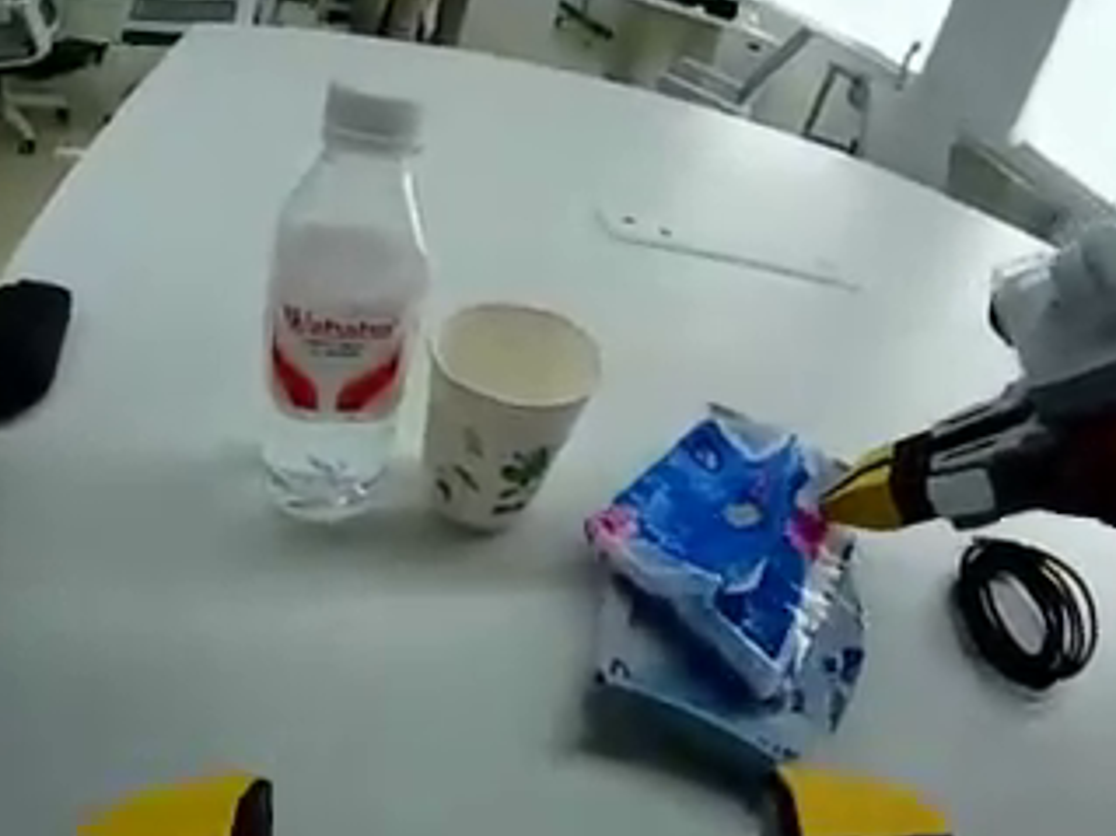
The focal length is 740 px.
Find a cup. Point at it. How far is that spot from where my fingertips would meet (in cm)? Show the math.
Where the fingertips would meet: at (505, 744), depth ≈ 12.4 cm
Cup: at (505, 414), depth ≈ 26.9 cm
Forward = object depth − fingertip depth = 26.9 − 12.4 = 14.5 cm
Right of the fingertips ≈ -0.3 cm
Down from the fingertips ≈ -6.7 cm
Straight-line distance = √(forward² + right² + down²) = √(14.5² + (-0.3)² + (-6.7)²) = 16.0 cm
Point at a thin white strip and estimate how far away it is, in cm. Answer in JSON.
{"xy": [725, 250], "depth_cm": 64.7}
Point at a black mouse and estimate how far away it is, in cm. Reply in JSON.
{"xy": [5, 351], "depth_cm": 29.0}
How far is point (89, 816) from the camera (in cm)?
19.2
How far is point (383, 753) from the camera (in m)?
0.241
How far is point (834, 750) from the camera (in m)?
0.285
